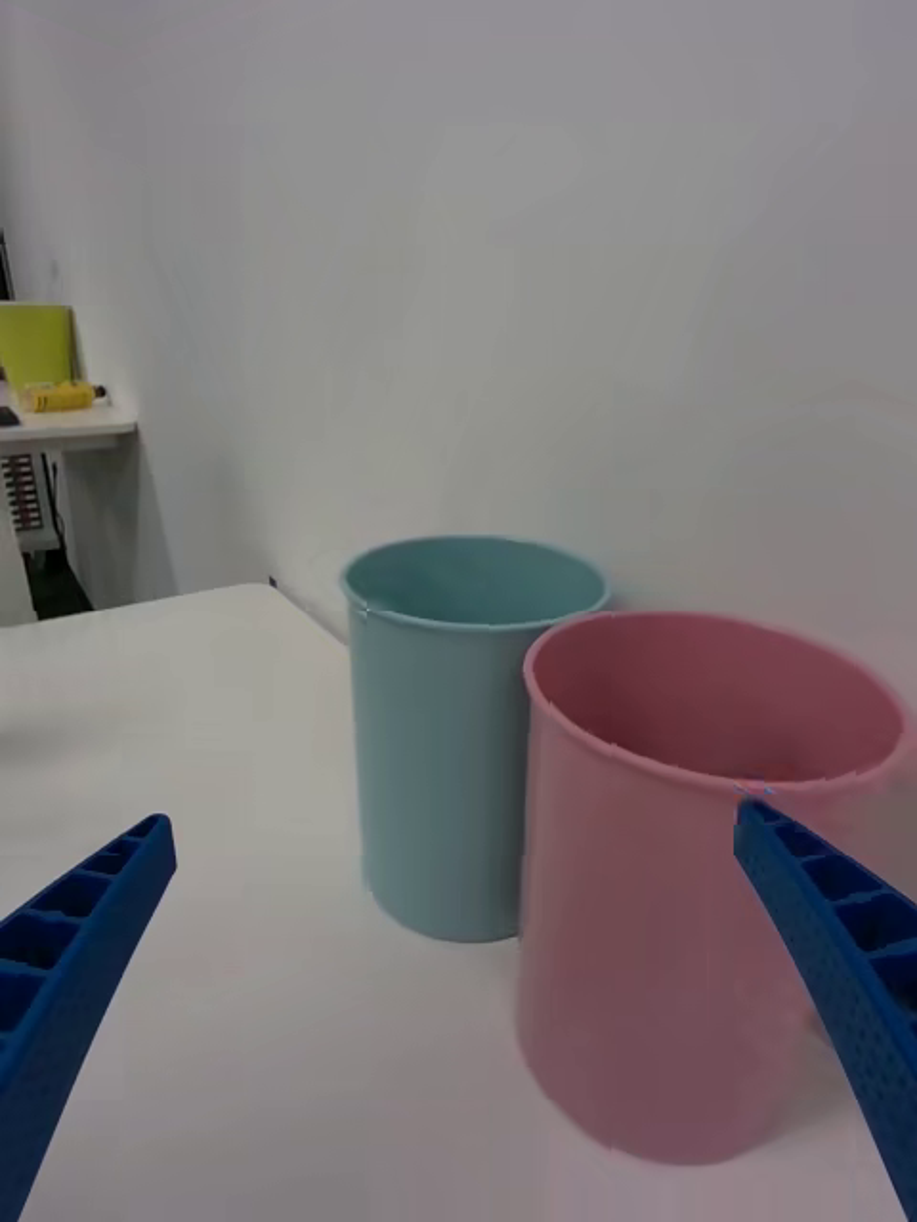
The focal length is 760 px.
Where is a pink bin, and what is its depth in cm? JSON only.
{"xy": [705, 919], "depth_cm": 29.2}
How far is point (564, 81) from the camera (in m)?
0.457
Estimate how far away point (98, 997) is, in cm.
11.1
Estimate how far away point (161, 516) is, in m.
1.573
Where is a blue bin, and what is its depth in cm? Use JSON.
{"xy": [461, 745], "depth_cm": 41.6}
